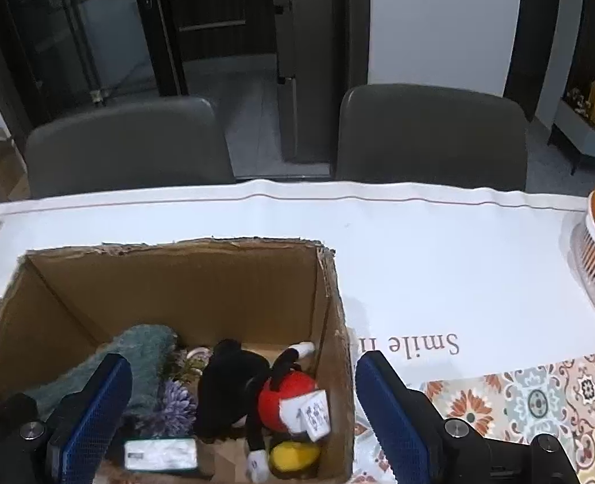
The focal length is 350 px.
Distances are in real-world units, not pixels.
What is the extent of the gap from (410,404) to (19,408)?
14.2 centimetres

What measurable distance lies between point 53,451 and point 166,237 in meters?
0.400

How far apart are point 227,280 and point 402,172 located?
15.44 inches

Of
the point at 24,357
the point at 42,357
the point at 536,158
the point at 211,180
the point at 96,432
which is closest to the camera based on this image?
the point at 96,432

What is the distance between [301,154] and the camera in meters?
1.718

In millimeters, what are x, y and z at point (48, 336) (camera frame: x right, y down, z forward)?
(-207, 79, 236)

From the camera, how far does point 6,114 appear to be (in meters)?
1.119

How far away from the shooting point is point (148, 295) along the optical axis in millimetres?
256

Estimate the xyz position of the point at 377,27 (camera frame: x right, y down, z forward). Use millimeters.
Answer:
(298, -730, 1036)

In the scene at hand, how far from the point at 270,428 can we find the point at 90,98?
1.572 meters

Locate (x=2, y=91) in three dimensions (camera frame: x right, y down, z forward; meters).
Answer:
(-1.245, -0.701, 1.037)

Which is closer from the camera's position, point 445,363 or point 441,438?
point 441,438

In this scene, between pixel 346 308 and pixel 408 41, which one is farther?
pixel 408 41

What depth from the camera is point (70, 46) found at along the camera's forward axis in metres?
1.071

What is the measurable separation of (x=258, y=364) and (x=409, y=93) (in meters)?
0.462

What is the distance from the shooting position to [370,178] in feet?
1.778

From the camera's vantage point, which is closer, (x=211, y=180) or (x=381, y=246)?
(x=381, y=246)

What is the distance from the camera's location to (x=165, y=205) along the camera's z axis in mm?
480

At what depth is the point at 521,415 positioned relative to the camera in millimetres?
278

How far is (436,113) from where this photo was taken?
517 mm

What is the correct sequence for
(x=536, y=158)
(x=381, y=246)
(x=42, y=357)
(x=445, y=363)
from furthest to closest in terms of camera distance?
(x=536, y=158)
(x=381, y=246)
(x=445, y=363)
(x=42, y=357)

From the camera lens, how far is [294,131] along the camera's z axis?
162.7cm
